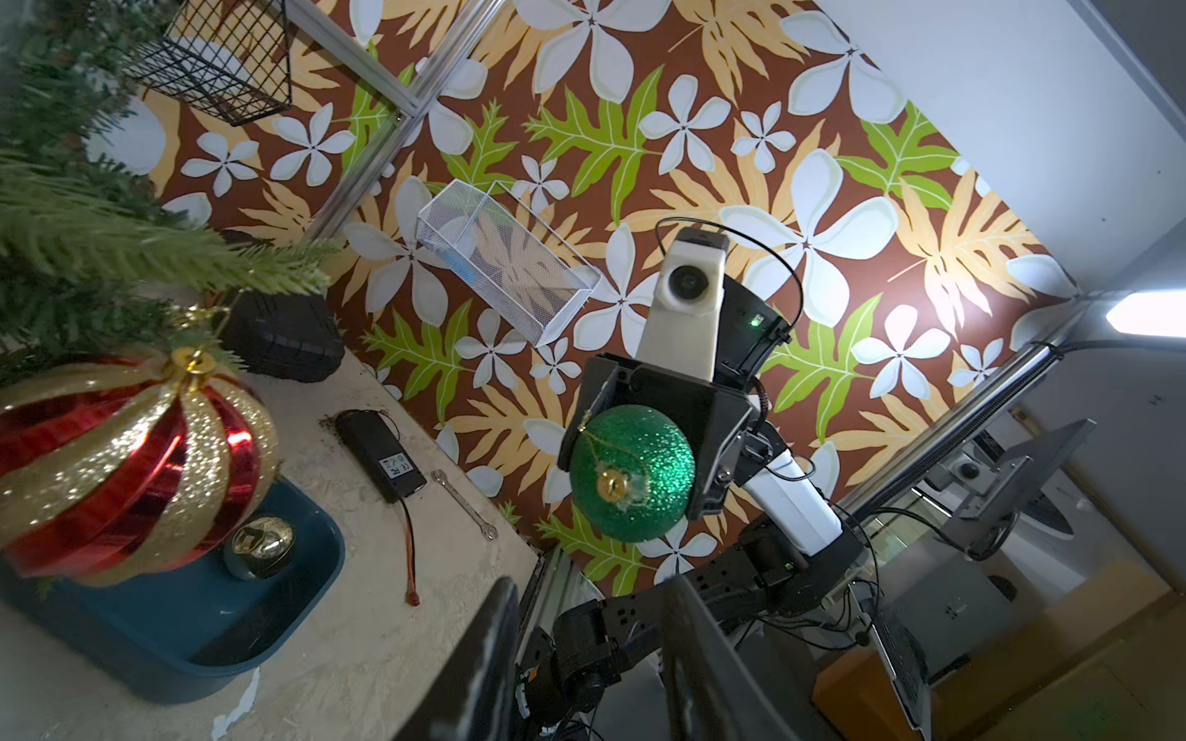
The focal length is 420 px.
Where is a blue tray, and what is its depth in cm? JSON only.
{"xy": [183, 628], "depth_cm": 34.0}
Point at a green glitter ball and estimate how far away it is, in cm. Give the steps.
Pixel: (632, 469)
Endpoints: (571, 457), (690, 488)
Apparent size = √((690 − 571)² + (488 − 457)²) = 123 px
Physical size ≈ 5.2 cm
Depth = focal length × physical size ÷ apparent size = 420 × 5.2 ÷ 123 = 17.8 cm
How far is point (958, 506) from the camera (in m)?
0.691
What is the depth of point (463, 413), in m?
0.835
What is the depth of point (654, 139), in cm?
71.0
